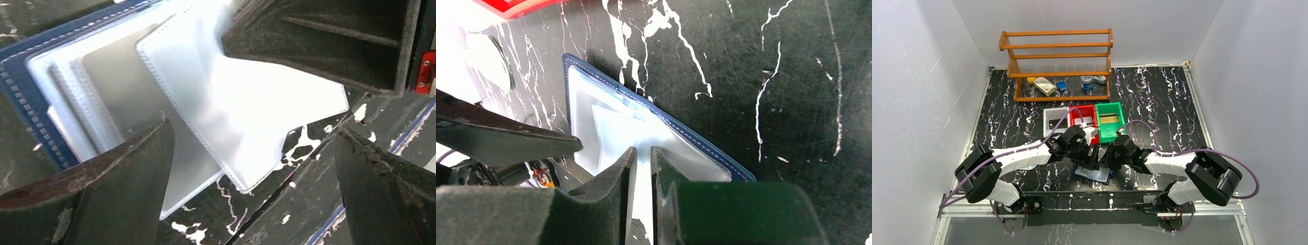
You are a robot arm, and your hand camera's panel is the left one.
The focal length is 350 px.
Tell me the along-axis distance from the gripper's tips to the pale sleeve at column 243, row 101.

roughly 4 centimetres

